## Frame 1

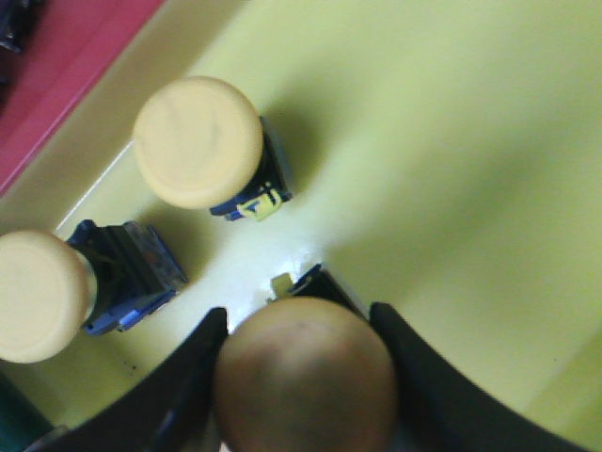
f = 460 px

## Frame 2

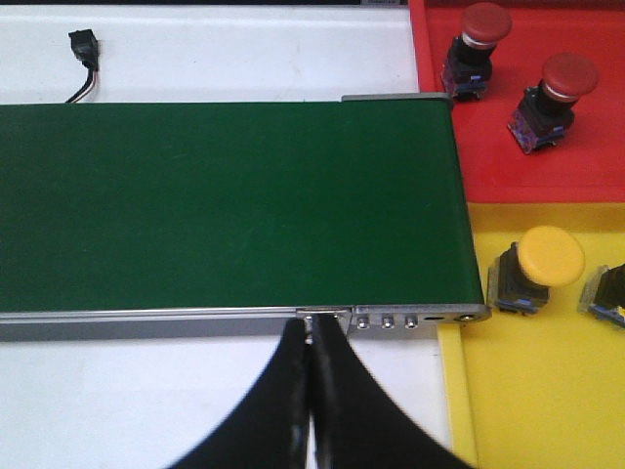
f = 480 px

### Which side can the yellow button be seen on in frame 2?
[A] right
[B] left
[A]

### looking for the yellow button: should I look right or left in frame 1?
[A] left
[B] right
[A]

